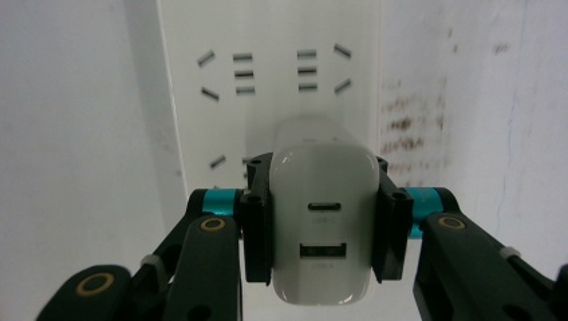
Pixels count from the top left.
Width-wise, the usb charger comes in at 2.8 cm.
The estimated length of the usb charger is 7.0 cm.
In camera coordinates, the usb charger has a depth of 8.3 cm.
